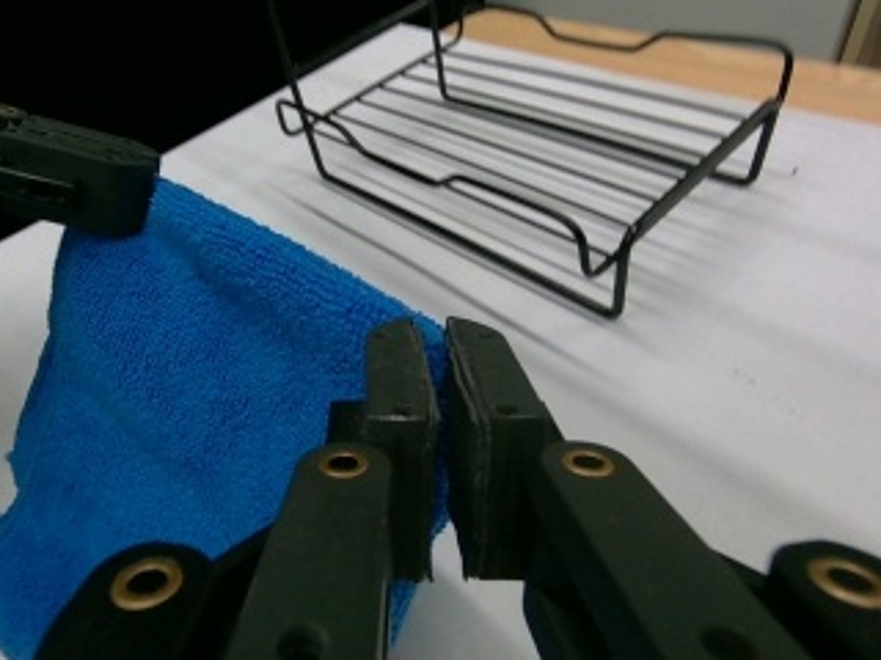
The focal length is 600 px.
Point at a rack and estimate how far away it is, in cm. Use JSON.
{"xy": [535, 158], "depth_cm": 32.9}
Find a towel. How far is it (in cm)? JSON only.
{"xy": [210, 323], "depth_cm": 16.7}
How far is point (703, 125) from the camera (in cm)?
31.7
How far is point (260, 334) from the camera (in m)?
0.16
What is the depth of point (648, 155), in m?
0.31
